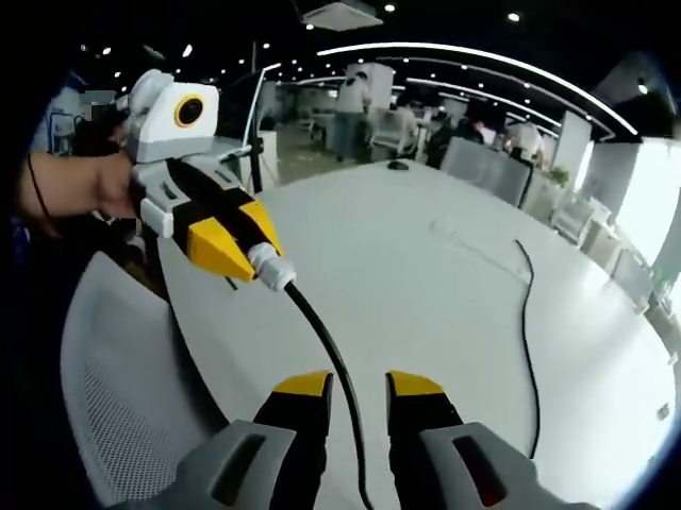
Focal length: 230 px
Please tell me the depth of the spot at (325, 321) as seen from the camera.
0.310 meters

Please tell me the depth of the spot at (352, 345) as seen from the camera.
0.285 meters

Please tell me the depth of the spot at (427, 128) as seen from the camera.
2.950 meters

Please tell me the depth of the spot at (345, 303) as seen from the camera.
0.338 meters

